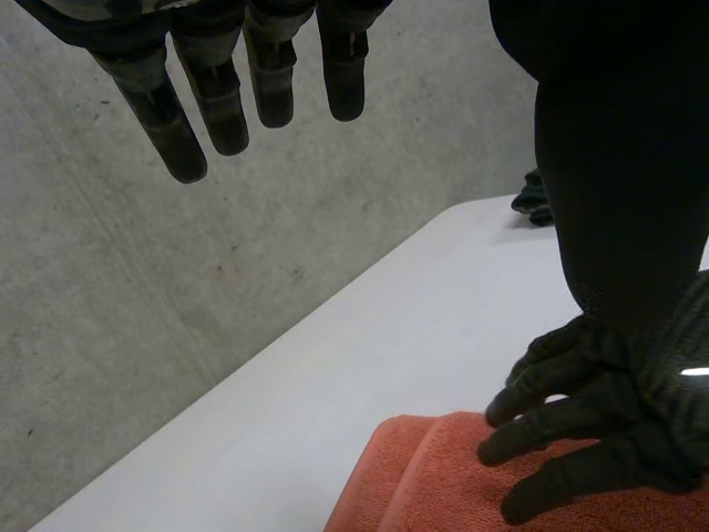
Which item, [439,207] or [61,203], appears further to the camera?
[439,207]

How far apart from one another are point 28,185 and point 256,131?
0.327 metres

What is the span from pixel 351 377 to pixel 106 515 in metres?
0.310

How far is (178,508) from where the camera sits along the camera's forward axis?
43.2 cm

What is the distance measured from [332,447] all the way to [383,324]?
22.1 centimetres

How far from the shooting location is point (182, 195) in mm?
642

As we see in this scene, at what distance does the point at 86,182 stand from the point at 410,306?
1.527ft

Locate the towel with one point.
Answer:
(432, 489)

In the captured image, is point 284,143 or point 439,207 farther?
point 439,207

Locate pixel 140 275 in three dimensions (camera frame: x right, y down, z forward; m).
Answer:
(-0.302, 0.008, 0.606)

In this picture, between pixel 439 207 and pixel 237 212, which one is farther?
pixel 439 207

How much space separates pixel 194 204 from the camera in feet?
2.141

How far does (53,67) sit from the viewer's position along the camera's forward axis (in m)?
0.545

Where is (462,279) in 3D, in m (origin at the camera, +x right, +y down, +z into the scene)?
(0.153, 0.015, 0.625)

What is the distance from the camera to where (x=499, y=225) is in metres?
0.753

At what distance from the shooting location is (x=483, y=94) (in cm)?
109.5

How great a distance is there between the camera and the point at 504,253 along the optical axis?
2.101 feet

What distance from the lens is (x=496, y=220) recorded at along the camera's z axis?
2.565 ft
